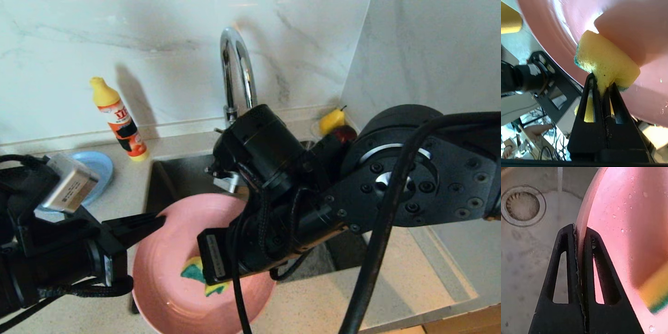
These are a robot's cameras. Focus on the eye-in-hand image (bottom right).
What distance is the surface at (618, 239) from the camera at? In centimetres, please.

17.5 centimetres.

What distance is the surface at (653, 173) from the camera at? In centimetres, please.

18.9 centimetres.

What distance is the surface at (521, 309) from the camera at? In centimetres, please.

49.2 centimetres.

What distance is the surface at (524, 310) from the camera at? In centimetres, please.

49.3 centimetres.

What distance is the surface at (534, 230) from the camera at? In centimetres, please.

57.3 centimetres.

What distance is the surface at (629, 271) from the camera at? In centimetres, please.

18.5 centimetres.

